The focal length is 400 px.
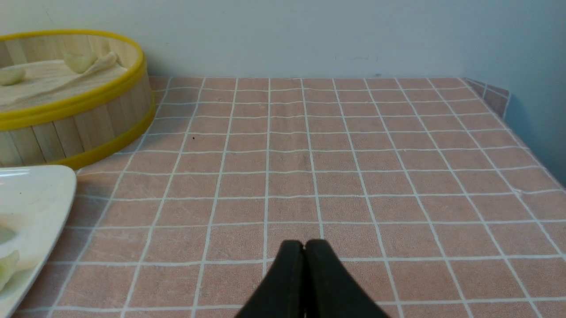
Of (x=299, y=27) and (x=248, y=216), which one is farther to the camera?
(x=299, y=27)

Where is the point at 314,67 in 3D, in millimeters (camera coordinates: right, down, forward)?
(34, -147, 593)

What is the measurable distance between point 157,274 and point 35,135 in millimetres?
192

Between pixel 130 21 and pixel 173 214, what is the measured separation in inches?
13.20

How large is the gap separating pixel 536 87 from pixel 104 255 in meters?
0.62

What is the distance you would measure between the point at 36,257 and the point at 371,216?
26.8 cm

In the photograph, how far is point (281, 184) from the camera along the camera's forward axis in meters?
0.39

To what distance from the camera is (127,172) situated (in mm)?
404

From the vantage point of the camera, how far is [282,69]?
0.59 meters

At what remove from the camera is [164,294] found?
0.29m

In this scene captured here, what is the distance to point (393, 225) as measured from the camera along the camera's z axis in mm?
344

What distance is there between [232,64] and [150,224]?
0.32 m

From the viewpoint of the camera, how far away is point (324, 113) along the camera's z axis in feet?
1.67

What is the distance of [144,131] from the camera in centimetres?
46.9

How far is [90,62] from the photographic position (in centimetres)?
54.3

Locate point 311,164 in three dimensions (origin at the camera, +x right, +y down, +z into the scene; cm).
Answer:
(2.1, -0.1, 41.6)

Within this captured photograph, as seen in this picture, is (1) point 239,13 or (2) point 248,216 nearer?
(2) point 248,216

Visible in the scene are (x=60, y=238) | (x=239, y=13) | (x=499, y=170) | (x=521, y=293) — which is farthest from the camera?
(x=239, y=13)

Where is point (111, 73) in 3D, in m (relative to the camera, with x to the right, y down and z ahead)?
(-0.238, -0.123, 0.533)

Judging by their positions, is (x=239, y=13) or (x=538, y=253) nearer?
(x=538, y=253)

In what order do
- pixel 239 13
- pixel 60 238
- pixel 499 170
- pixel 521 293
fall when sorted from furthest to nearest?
1. pixel 239 13
2. pixel 499 170
3. pixel 60 238
4. pixel 521 293

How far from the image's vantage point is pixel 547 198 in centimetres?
37.4

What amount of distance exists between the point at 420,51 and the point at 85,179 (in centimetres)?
46.4
